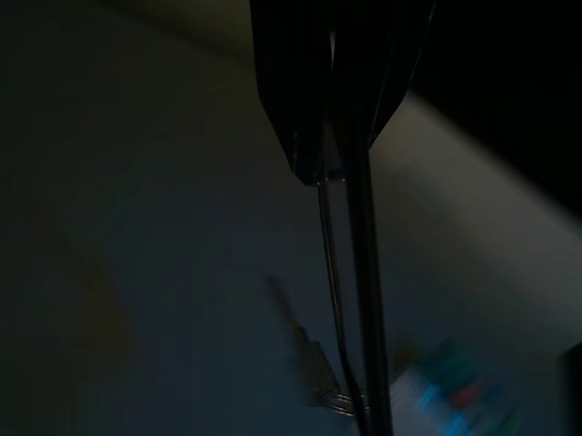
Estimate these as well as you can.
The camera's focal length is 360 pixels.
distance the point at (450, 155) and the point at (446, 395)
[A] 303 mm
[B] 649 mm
[B]
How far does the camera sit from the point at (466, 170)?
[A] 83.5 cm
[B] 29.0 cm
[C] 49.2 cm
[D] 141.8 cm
[A]
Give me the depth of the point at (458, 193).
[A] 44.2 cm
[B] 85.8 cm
[B]
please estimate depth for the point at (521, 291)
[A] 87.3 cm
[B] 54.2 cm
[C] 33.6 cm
[A]
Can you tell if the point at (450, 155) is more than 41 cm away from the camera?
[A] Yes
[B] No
[A]
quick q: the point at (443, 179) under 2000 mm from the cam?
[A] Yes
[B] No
[A]
